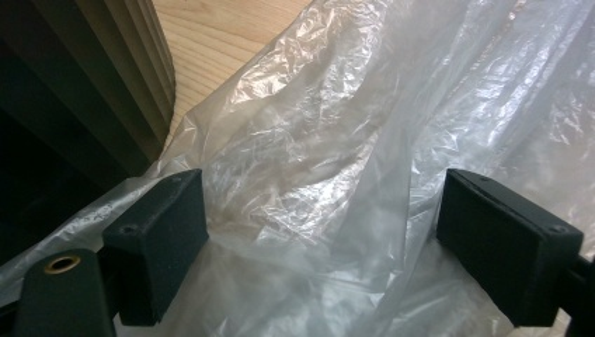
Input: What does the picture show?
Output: It shows a crumpled, see-through plastic bag or sheet on a wooden surface, with dark gripper jaws on either side.
Input: Is it the case that point (525, 17) lies farther from the camera than point (111, 152)?
Output: yes
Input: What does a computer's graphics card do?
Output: It processes and produces the images that are shown on the screen.
Input: What's the range from the camera to the crumpled bag @ (337, 132)?
Output: The estimated depth of the crumpled bag @ (337, 132) from the camera is 10.7 centimetres.
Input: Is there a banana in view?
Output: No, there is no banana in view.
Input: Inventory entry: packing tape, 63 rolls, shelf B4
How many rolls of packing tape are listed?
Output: The entry lists 63 rolls of packing tape.
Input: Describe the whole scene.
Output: Clear, wrinkled plastic is spread over a light wood-grain surface and catches the light in many places. A dark, ribbed object stands at the upper left. Two dark gripper jaws reach in from the lower left and lower right.
Input: Which is farther out, point (312, 65) or point (305, 187)?
Output: Measured from the camera, the farther of point (312, 65) and point (305, 187) is point (312, 65).
